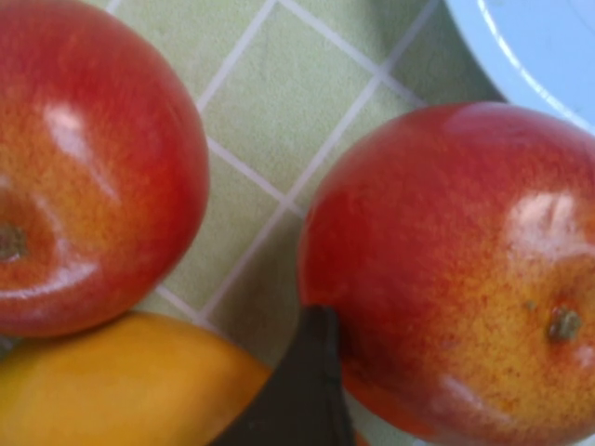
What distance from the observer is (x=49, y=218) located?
113 millimetres

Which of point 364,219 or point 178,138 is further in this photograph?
point 178,138

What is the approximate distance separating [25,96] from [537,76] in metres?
0.129

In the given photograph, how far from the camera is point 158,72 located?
0.130m

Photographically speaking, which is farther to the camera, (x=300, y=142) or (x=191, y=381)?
(x=300, y=142)

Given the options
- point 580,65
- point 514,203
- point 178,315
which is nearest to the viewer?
point 514,203

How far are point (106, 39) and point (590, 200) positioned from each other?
0.336ft

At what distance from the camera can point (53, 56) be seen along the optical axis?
0.372 feet

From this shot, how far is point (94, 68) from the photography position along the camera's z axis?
117mm

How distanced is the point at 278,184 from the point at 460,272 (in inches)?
3.39

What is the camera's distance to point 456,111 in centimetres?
11.4

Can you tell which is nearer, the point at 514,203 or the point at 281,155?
the point at 514,203

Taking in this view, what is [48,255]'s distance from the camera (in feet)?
0.375

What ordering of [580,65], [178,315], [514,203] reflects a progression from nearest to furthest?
[514,203]
[580,65]
[178,315]

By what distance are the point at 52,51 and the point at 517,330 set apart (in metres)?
0.103

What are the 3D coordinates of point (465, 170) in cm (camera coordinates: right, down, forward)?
(3.1, -1.1, 10.1)

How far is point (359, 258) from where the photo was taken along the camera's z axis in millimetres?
106

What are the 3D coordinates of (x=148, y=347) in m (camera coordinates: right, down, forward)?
(-0.036, 0.029, 0.141)

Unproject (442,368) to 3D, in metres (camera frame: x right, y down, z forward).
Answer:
(0.026, 0.024, 0.099)

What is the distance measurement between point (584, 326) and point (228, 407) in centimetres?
8.0

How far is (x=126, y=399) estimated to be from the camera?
0.439 feet

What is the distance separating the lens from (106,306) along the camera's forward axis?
0.416ft

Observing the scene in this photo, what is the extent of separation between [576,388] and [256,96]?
0.118 metres
